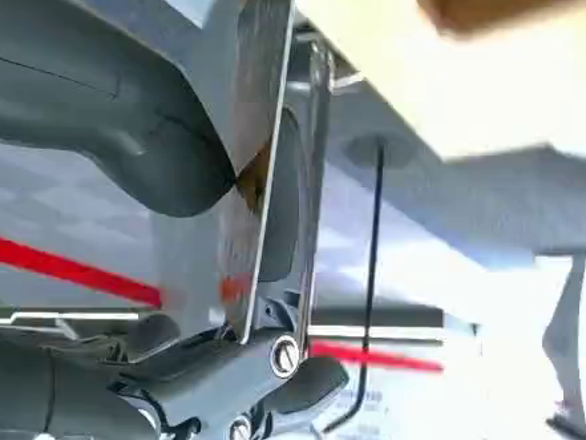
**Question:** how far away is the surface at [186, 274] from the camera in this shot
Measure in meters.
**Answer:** about 1.22 m

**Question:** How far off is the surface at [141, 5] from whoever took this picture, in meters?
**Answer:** about 1.61 m

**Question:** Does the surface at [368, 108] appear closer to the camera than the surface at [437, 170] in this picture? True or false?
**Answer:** true

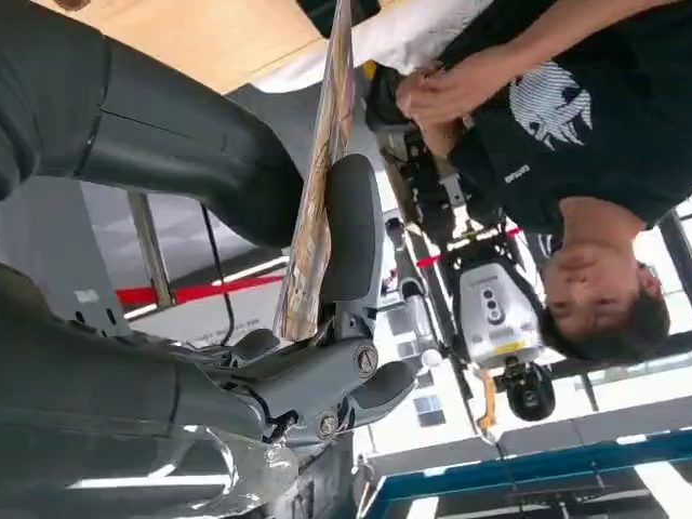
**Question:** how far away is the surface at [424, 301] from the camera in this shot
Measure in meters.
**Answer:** about 2.01 m

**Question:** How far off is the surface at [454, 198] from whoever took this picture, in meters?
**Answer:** about 2.05 m

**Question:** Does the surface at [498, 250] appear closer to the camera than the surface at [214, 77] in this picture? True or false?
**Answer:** false

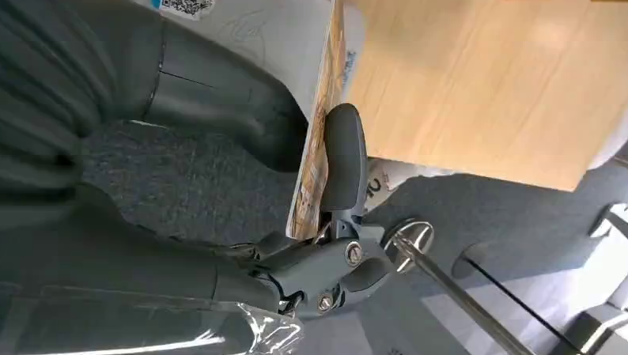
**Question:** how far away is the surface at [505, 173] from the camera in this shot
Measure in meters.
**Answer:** about 0.42 m

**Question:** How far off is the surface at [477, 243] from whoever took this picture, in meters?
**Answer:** about 2.23 m

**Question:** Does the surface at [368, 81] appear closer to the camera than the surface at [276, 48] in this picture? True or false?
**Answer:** false

